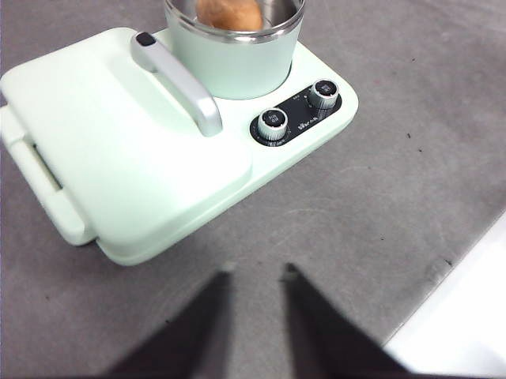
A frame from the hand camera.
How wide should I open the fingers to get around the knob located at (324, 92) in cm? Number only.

3

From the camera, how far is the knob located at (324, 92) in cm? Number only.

43

